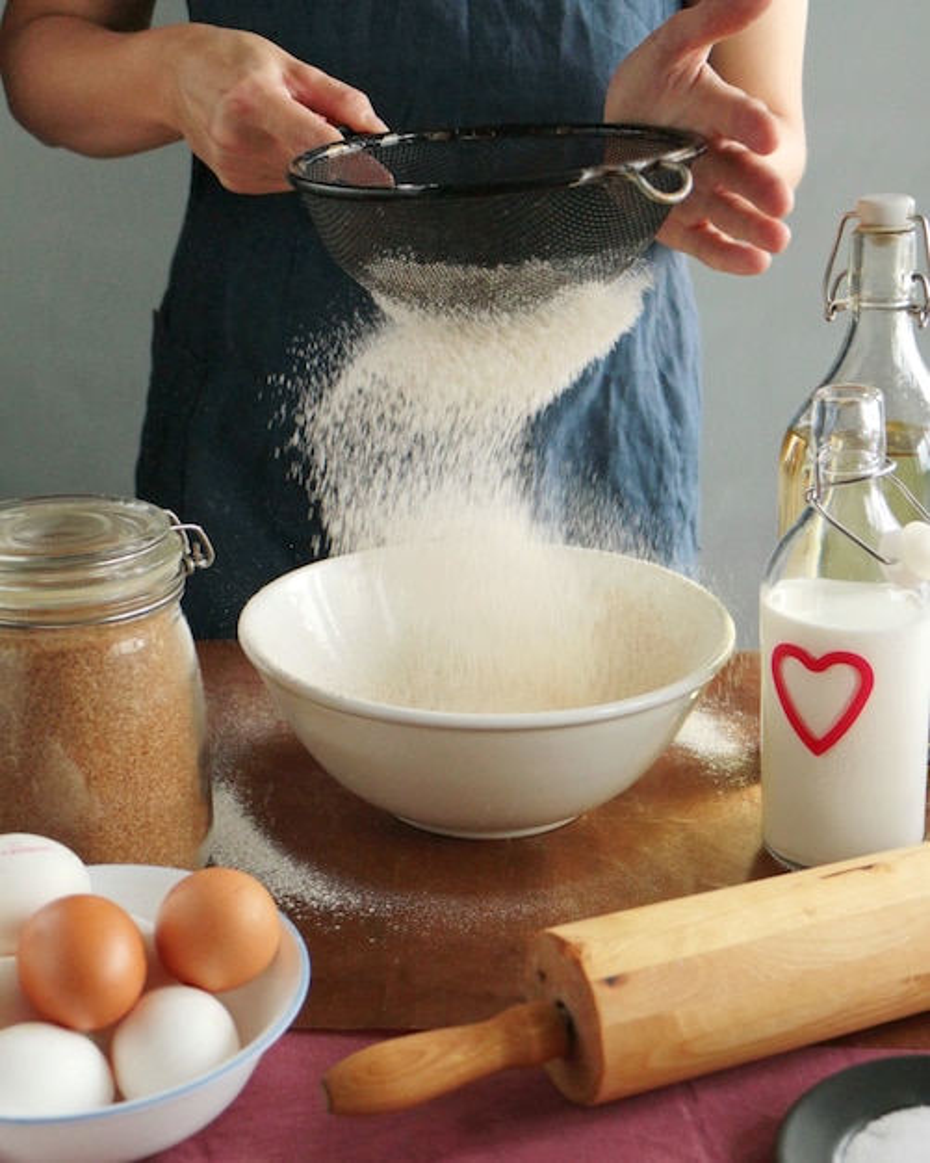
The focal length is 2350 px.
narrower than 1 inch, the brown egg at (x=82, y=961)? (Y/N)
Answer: N
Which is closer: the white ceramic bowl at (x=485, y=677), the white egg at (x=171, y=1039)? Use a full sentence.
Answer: The white ceramic bowl at (x=485, y=677) and the white egg at (x=171, y=1039) differ in depth, and the closer of them is the white egg.
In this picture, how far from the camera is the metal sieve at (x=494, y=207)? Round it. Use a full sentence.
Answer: Relative to the camera, the metal sieve at (x=494, y=207) sits at a depth of 43 inches.
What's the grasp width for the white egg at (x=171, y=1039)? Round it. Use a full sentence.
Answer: The breadth of the white egg at (x=171, y=1039) is about 2 inches.
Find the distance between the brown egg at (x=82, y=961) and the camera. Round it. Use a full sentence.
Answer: In camera coordinates, the brown egg at (x=82, y=961) has a depth of 34 inches.
